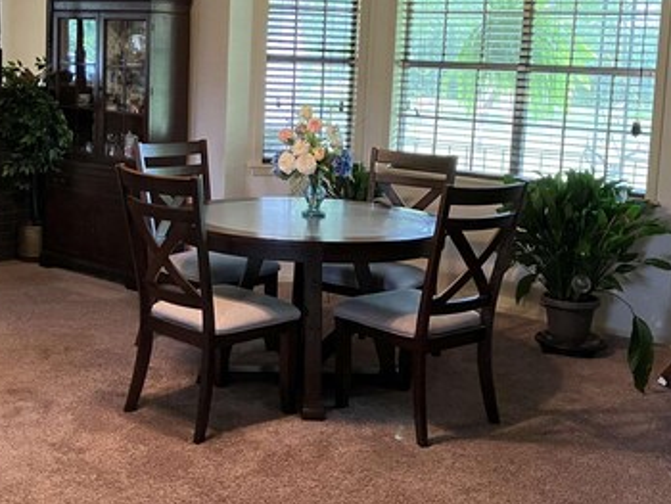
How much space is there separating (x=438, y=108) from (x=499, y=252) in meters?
2.24

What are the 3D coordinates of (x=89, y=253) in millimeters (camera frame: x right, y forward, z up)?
(-1527, 6011, -13)

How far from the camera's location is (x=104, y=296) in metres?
5.56

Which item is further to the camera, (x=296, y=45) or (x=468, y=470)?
(x=296, y=45)

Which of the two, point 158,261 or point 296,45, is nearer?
point 158,261

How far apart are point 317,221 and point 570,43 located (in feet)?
7.06

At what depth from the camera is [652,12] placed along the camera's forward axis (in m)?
5.10

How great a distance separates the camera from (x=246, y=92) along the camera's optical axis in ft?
19.5

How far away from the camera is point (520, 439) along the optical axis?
379 centimetres

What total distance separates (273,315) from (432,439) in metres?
0.75

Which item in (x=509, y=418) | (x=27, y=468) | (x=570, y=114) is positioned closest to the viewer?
(x=27, y=468)

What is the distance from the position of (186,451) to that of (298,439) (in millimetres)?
418

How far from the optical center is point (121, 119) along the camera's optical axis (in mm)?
5915

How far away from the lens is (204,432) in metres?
3.58

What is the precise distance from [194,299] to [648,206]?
8.51 feet

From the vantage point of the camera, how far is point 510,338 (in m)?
5.14

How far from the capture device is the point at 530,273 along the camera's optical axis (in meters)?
5.39

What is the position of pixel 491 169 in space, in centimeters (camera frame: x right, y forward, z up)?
(92, 581, 49)

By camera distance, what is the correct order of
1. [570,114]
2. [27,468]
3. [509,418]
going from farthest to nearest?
[570,114]
[509,418]
[27,468]

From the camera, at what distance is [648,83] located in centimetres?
516

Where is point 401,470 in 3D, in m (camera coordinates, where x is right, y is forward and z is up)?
(0.22, 3.46, -0.75)

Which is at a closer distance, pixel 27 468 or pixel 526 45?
pixel 27 468

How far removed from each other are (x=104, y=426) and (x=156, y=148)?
1.59 metres
